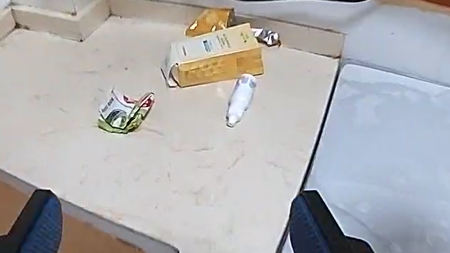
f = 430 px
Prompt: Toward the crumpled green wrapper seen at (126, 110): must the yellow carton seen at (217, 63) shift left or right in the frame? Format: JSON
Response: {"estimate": "left"}

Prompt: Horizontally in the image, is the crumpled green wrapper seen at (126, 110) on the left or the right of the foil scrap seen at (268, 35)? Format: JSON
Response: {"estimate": "left"}

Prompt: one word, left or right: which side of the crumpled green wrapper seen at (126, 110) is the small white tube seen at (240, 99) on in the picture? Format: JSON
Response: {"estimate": "right"}

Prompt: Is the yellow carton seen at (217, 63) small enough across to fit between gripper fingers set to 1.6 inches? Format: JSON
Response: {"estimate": false}

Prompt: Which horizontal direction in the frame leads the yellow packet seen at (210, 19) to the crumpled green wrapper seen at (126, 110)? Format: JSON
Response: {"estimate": "left"}

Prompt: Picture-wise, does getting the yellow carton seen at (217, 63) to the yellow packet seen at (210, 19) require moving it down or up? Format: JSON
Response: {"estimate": "up"}

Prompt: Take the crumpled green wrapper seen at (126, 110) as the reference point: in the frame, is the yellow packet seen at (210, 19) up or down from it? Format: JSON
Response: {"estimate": "up"}

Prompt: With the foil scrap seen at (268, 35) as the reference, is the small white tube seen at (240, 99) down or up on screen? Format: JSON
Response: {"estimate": "down"}

